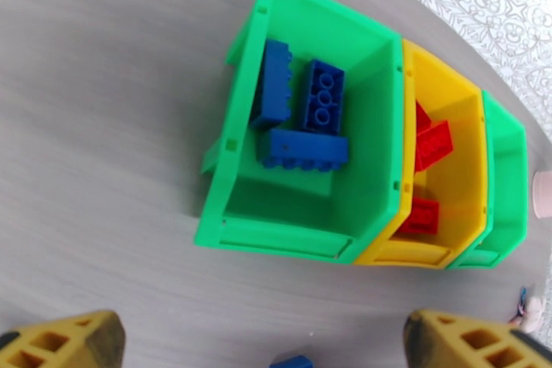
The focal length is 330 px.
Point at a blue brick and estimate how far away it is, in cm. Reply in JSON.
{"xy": [286, 148], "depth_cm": 22.4}
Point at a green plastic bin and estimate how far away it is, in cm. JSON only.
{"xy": [295, 212], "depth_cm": 25.6}
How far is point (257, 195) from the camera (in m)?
0.25
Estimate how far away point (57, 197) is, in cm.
19.9
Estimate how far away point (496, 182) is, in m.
0.32
